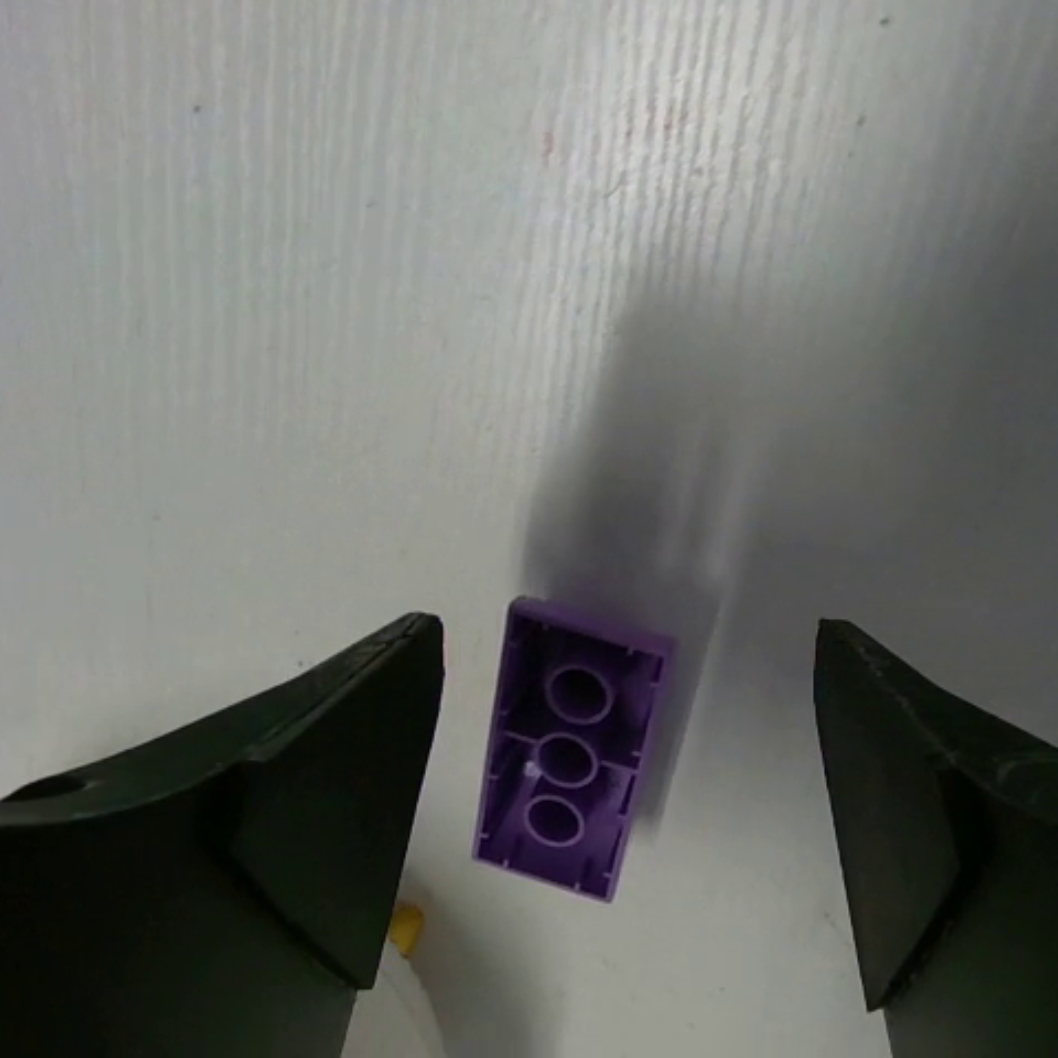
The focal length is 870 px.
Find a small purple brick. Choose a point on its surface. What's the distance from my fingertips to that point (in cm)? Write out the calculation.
Where the fingertips would meet: pixel (624, 635), depth ≈ 14.9 cm
Small purple brick: pixel (580, 677), depth ≈ 17.0 cm
Ahead = object depth − fingertip depth = 17.0 − 14.9 = 2.1 cm
Right of the fingertips ≈ -0.9 cm
Down from the fingertips ≈ 1.1 cm
Straight-line distance = √(ahead² + right² + down²) = √(2.1² + (-0.9)² + 1.1²) = 2.5 cm
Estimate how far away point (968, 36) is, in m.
0.131
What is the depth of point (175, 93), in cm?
15.9
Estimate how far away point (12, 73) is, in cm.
16.4
